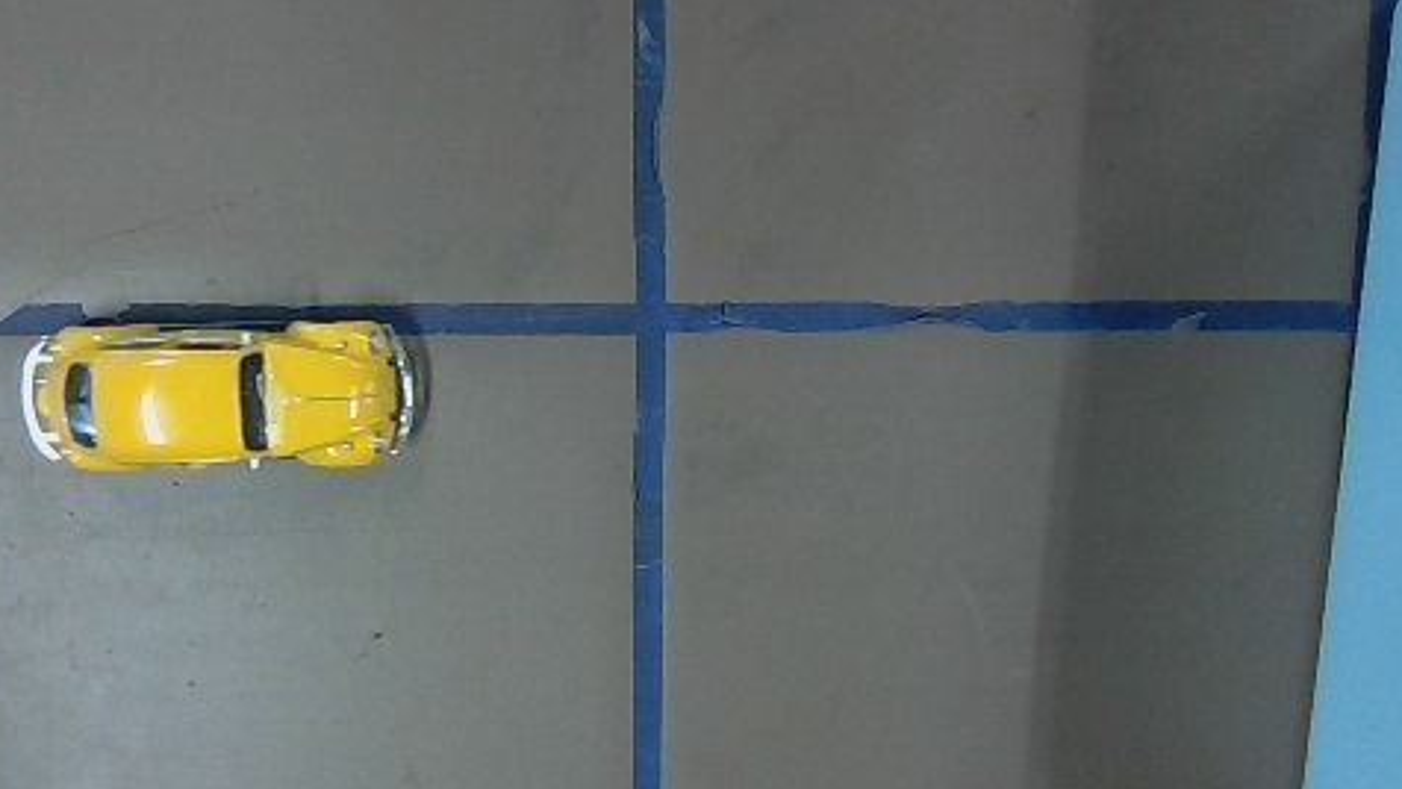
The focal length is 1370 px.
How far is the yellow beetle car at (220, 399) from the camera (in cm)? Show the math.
Physical size ~ 4.3 cm
Edges: (219, 329), (221, 461)
Size in the image = sqrt((221 - 219)**2 + (461 - 329)**2) = 132 px
Distance = focal length * physical size / size in the image = 1370 * 4.3 / 132 = 44.6 cm
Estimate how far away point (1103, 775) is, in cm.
47.4
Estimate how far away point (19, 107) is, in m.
0.447
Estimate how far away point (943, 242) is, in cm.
44.8
